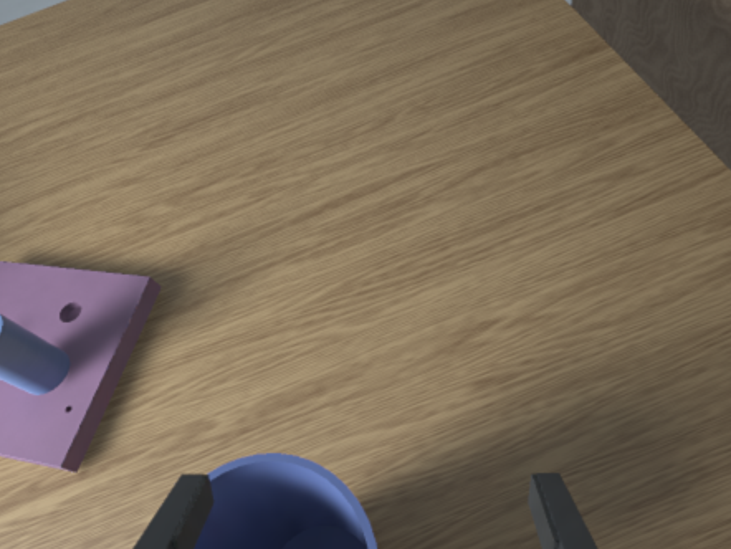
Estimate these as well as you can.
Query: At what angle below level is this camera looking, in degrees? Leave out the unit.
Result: 55
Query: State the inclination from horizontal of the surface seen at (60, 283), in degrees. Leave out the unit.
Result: 0
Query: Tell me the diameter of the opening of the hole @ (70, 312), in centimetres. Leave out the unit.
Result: 1.5
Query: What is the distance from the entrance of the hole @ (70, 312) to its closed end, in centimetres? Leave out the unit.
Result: 0.7
